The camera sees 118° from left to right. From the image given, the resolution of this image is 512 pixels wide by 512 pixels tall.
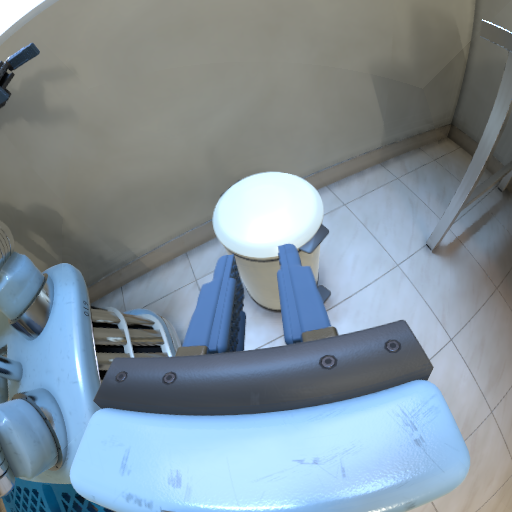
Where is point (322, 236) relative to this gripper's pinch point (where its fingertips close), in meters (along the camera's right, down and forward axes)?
(0.130, -0.047, 0.326)

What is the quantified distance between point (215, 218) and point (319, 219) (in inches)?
8.91

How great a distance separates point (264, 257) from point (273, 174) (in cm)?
21.8

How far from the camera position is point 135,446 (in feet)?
0.134

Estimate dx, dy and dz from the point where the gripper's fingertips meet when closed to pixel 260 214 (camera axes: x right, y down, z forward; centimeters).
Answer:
(0.6, -9.2, 34.1)

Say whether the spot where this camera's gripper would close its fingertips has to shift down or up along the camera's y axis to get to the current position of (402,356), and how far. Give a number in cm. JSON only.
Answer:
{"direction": "down", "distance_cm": 1.7}

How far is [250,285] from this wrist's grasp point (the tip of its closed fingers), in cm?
50.6

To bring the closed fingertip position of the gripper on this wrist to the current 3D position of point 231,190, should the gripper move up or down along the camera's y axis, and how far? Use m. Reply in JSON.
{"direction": "up", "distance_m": 0.162}

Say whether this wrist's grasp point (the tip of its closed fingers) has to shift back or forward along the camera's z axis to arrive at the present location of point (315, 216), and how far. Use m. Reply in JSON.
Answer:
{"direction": "forward", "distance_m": 0.338}

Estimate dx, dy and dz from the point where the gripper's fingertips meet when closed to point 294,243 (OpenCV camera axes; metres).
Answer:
(0.072, -0.032, 0.319)

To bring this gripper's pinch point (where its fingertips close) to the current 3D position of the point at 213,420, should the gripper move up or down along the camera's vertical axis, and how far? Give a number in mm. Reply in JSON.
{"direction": "down", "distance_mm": 29}

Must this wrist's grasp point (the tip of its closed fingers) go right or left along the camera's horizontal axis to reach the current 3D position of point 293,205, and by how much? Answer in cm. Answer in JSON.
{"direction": "right", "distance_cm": 7.4}

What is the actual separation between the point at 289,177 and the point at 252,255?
212 mm

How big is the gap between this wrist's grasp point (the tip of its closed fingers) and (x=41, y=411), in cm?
45.2

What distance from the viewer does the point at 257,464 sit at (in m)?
0.036

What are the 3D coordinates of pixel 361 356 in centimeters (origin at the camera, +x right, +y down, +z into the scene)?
(2.7, 2.5, 5.5)

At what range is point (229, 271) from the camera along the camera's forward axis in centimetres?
13.0

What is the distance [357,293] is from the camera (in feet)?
2.497

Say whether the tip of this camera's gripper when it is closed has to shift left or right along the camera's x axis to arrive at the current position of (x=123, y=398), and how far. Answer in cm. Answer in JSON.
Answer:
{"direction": "left", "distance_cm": 4.0}

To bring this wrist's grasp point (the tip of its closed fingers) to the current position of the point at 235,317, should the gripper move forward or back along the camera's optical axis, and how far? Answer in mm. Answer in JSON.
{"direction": "back", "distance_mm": 33}
